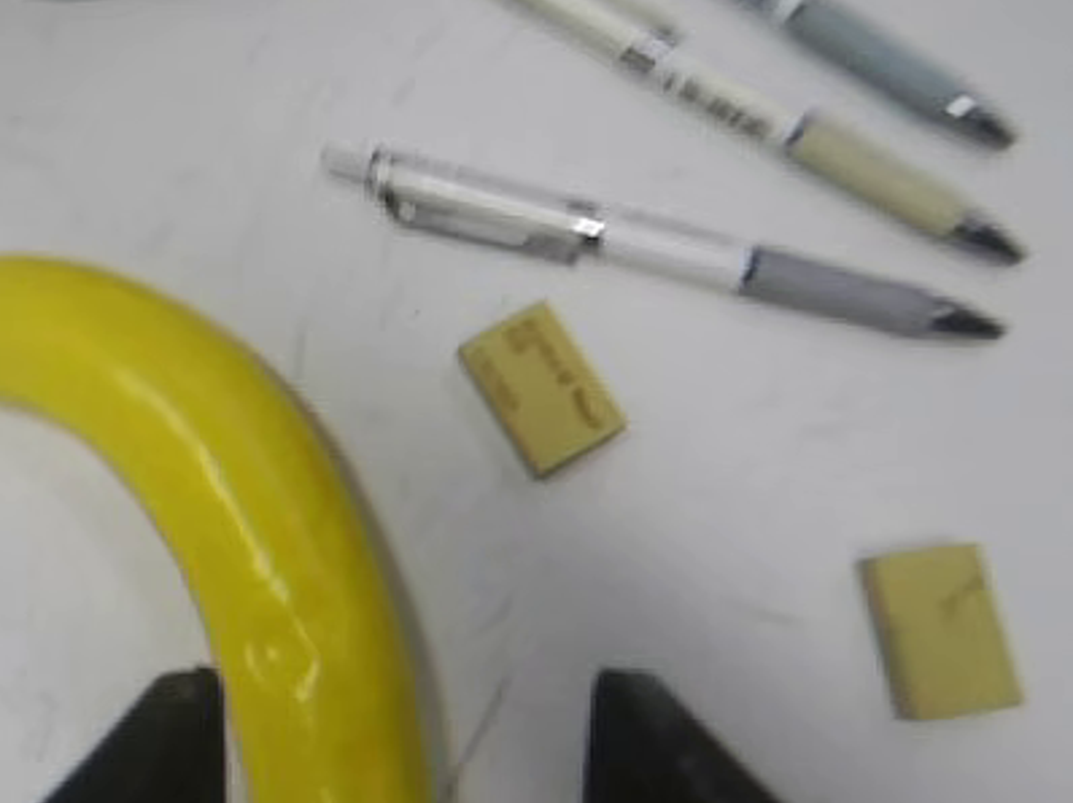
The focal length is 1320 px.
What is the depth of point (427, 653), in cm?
26.4
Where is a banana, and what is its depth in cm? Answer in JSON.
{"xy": [206, 435], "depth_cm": 24.0}
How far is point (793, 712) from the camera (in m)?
0.262
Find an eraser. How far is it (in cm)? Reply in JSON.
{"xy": [529, 373], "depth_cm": 26.7}
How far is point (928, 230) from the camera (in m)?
0.284
